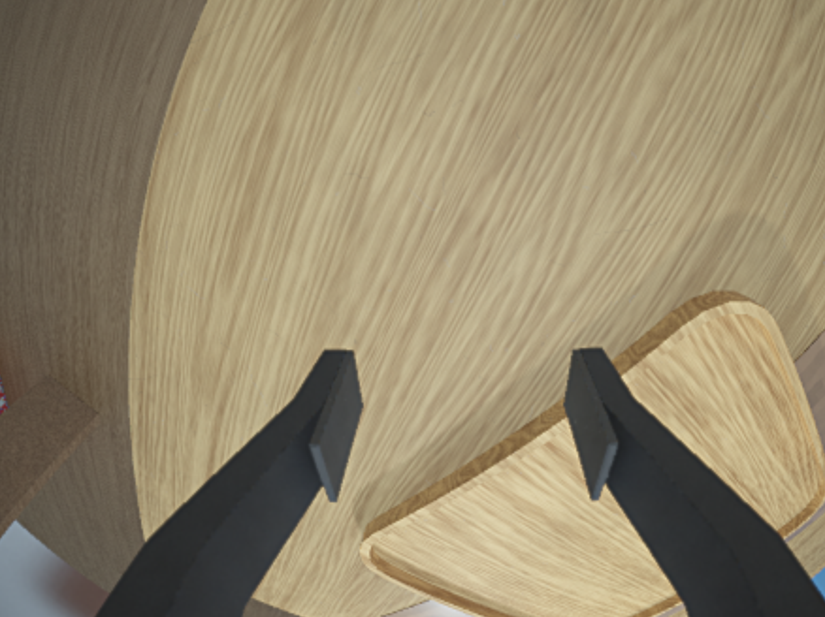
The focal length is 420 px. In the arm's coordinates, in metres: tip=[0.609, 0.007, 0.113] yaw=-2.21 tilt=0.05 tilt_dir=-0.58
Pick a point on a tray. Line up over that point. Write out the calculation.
Tray: at (581, 548)
Going straight down, the gripper lands at: (463, 317)
Error right in the image ≈ 0.072 m
Error up in the image ≈ -0.162 m
Image right, in the arm's axes = (cos(yaw), sin(yaw)) = (cos(-2.21), sin(-2.21)) = (-0.597, -0.803)
Image up, in the arm's axes = (-sin(yaw), cos(yaw)) = (0.803, -0.597)
Move = error right × image right + error up × image up = 0.072 × (-0.597, -0.803) + (-0.162) × (0.803, -0.597) = (-0.173, 0.039) m
Target = tip + move = (0.609, 0.007) + (-0.173, 0.039) = (0.436, 0.046) m
Length of the move = √((-0.173)² + 0.039²) = 0.177 m
Lined up before the move (within 0.02 m)? 0.177 ≥ 0.02, so no
